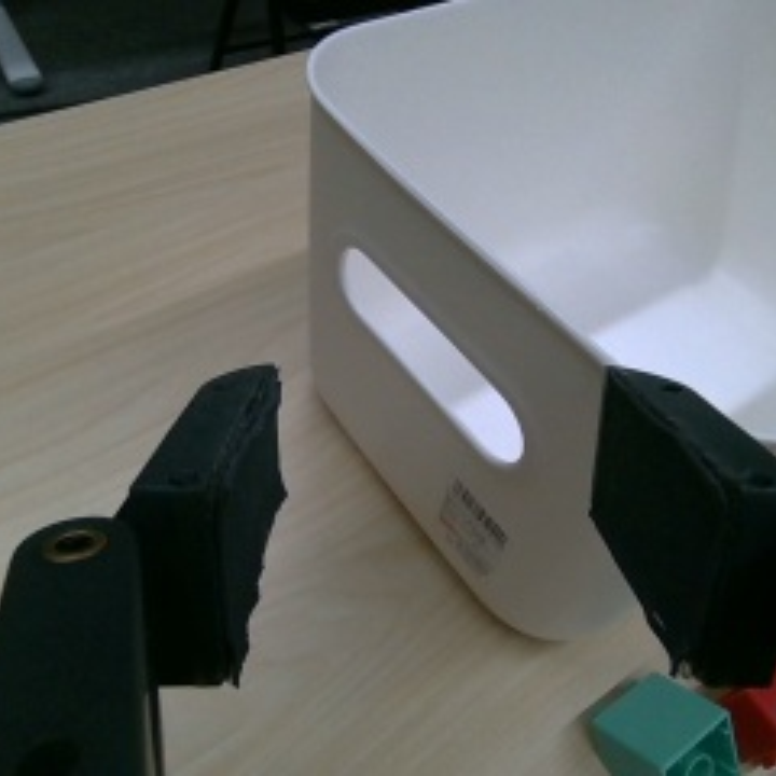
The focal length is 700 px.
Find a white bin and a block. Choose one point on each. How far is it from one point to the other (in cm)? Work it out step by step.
White bin: at (593, 205), depth ≈ 38.0 cm
Block: at (661, 732), depth ≈ 21.7 cm
Offset across the image ≈ 20.9 cm
Depth offset = 38.0 - 21.7 = 16.3 cm
Total distance = sqrt(offset across the image^2 + depth offset^2) = sqrt(20.9^2 + 16.3^2) = 26.5 cm
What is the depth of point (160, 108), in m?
0.439
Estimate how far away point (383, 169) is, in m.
0.179
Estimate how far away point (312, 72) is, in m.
0.200
